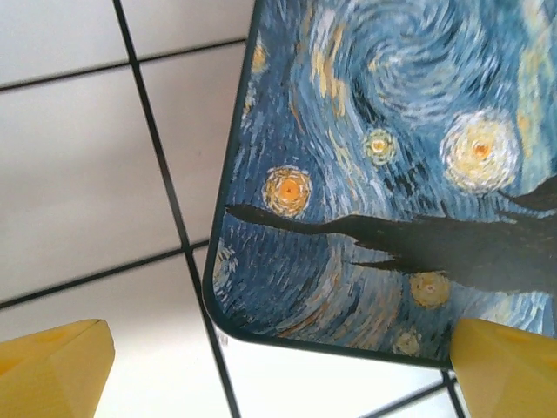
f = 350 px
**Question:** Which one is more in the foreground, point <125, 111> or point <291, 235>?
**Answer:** Point <291, 235>.

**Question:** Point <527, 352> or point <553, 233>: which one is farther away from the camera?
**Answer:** Point <553, 233>.

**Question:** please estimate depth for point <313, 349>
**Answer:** About 87 mm.

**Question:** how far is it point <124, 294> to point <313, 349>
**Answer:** About 102 mm.

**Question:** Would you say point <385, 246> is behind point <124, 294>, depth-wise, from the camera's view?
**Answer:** No.

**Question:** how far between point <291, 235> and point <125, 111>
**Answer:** About 124 mm.

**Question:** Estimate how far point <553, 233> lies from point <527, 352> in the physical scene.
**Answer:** About 42 mm.

